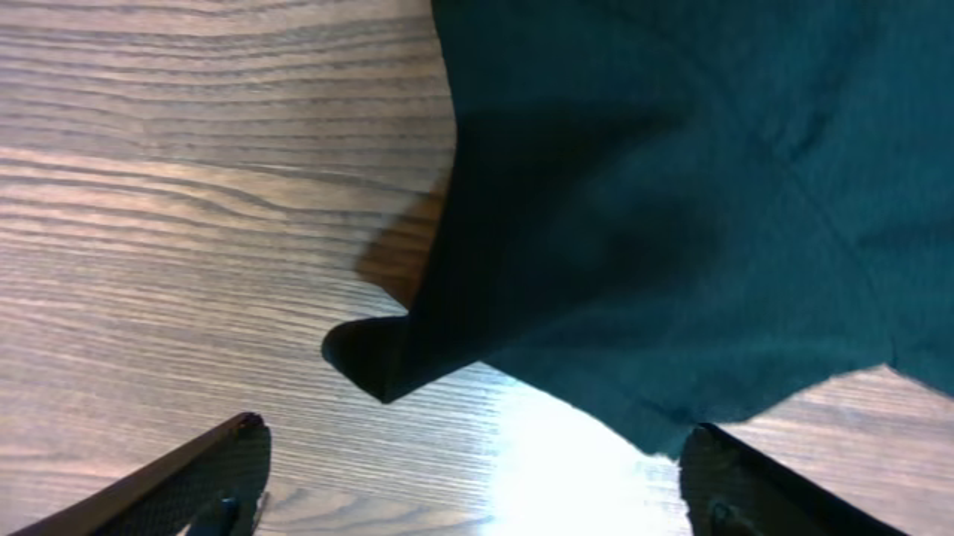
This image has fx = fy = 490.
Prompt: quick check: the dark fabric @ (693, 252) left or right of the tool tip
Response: right

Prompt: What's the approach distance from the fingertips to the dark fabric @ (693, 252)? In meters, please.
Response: 0.069 meters

